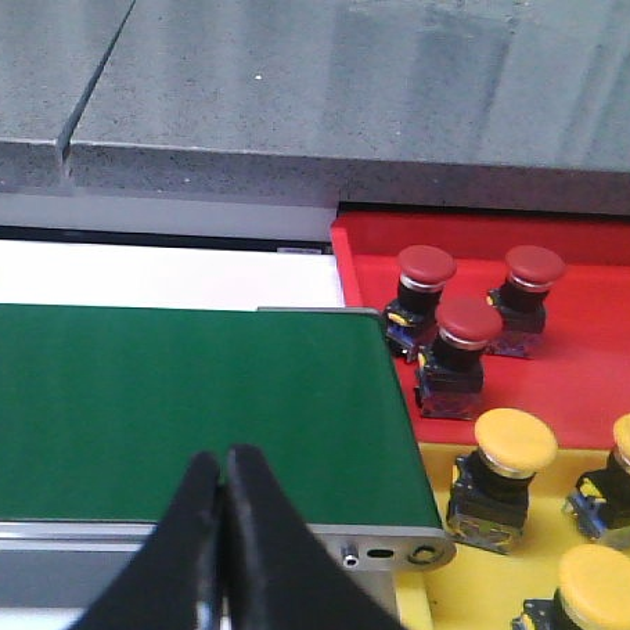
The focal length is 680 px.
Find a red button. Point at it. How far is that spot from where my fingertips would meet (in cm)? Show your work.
Where the fingertips would meet: pixel (237, 503), depth: about 11.7 cm
Red button: pixel (425, 263), depth: about 44.6 cm
Ahead = object depth - fingertip depth = 44.6 - 11.7 = 32.9 cm
Right of the fingertips: about 13.1 cm
Down from the fingertips: about -6.6 cm
Total distance = sqrt(ahead^2 + right^2 + down^2) = sqrt(32.9^2 + 13.1^2 + (-6.6)^2) = 36.0 cm
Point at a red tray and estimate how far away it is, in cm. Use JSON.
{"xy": [598, 370], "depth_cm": 48.3}
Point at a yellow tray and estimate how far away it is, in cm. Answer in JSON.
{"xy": [475, 594], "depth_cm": 34.9}
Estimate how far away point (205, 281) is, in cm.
55.5
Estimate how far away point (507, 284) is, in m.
0.465
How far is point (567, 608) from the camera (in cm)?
27.5
